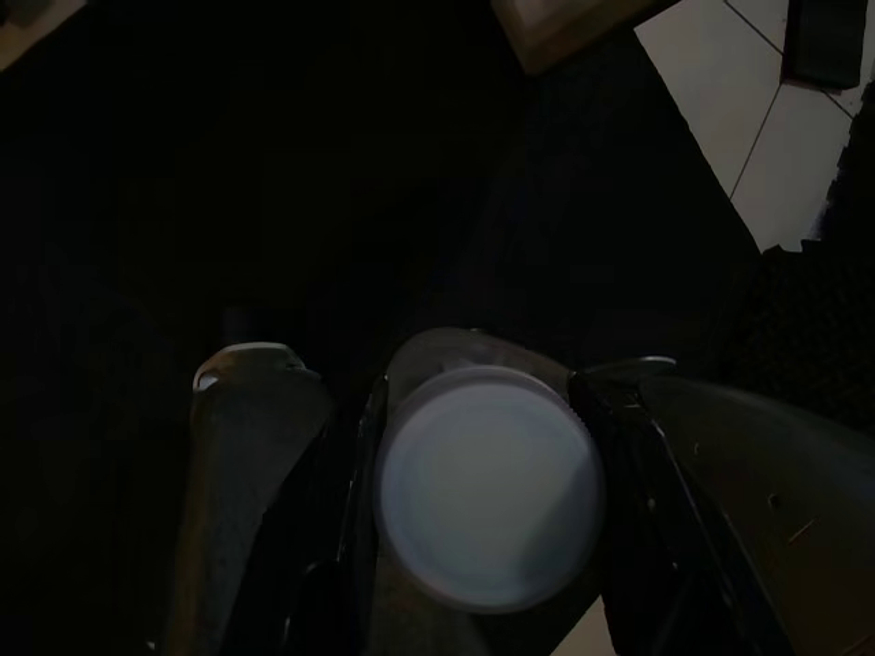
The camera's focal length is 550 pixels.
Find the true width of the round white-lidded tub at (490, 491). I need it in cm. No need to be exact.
4

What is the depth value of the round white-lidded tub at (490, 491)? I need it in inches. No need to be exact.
3

